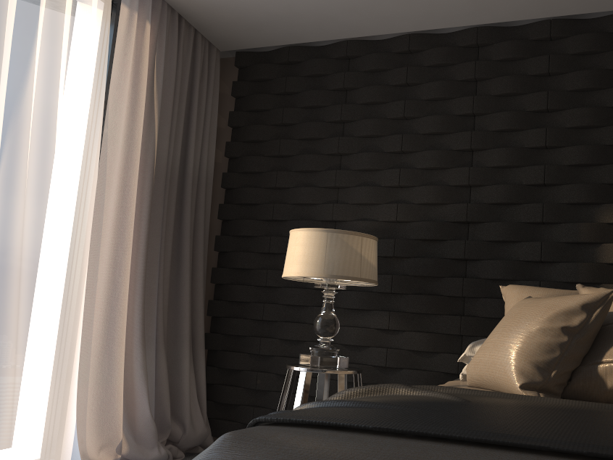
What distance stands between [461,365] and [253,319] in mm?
1314

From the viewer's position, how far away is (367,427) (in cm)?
139

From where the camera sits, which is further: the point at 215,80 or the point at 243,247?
the point at 215,80

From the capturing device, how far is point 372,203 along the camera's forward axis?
360cm

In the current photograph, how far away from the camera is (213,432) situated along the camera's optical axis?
3.85m

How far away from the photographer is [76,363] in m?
3.20

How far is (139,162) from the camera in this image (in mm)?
3464

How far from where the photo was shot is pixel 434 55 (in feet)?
11.6

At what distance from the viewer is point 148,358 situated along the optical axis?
3.50 metres

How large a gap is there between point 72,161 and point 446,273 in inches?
74.6

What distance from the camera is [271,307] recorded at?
12.5 feet

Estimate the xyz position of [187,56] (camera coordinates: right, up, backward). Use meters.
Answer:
(-0.69, 1.02, -3.94)

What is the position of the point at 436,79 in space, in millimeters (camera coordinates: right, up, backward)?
(734, 852, -3555)

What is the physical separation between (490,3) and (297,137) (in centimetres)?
137

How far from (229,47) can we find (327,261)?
1937 millimetres

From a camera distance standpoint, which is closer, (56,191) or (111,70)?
(56,191)

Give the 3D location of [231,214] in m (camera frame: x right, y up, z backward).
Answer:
(-0.46, 0.10, -4.06)

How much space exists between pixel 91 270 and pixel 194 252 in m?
0.84

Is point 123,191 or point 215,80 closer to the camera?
point 123,191

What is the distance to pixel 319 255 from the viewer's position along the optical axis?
2.91 metres

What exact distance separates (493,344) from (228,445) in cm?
111

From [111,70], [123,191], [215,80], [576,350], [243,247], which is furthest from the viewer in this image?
[215,80]

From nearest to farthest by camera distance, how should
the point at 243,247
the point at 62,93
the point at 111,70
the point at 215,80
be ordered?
the point at 62,93
the point at 111,70
the point at 243,247
the point at 215,80
